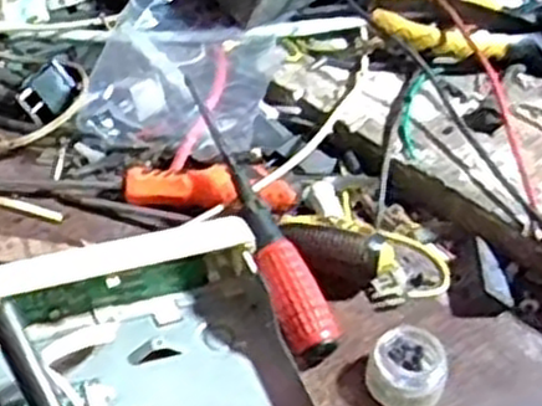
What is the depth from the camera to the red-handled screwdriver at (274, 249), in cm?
46.8
